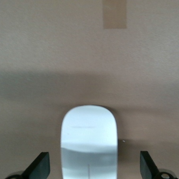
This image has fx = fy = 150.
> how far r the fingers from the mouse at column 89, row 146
0.012 m
